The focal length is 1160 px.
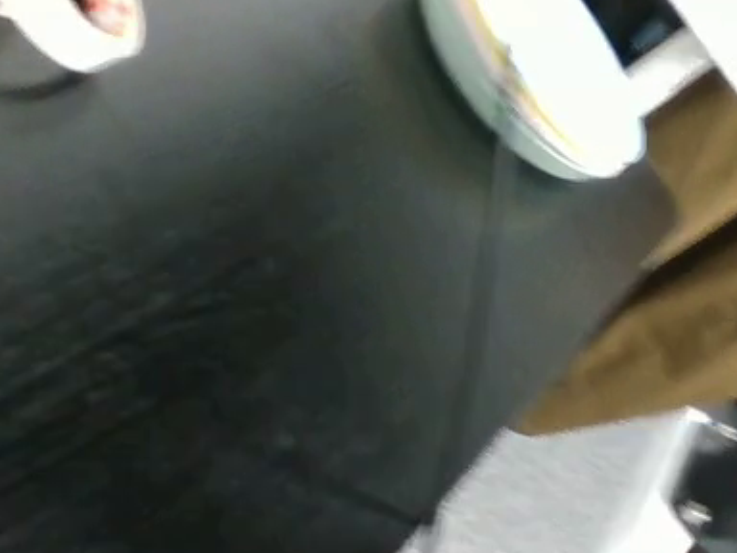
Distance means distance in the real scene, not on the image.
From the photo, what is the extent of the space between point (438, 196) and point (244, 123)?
5.92 inches

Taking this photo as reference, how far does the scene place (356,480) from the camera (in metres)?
0.482

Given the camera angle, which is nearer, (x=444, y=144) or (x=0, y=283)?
(x=0, y=283)

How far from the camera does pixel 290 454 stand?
1.521 feet

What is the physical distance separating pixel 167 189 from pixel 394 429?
14.7cm

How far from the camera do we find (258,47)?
0.628 m

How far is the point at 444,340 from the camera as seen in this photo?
598mm

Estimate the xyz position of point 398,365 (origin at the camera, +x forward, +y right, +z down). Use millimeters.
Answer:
(554, 14, 43)

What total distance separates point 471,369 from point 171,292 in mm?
193

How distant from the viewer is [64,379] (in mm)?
402

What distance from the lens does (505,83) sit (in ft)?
2.517

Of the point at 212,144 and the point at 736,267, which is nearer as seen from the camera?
the point at 212,144

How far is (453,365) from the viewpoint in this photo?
590mm

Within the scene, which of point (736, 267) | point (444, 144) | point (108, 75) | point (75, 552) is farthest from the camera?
point (736, 267)

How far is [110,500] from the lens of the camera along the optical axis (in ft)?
1.261

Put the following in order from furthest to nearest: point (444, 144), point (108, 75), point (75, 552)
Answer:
1. point (444, 144)
2. point (108, 75)
3. point (75, 552)

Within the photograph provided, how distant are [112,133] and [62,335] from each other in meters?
0.115

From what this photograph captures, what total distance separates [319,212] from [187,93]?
0.285ft

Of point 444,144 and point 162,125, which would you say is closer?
point 162,125

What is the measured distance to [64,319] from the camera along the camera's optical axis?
0.418 meters

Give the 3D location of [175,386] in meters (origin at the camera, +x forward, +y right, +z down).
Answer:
(0.438, -0.074, 0.042)

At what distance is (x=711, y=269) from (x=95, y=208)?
1041 millimetres

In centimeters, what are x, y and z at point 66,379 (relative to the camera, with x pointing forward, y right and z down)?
(40.2, -10.6, 3.6)
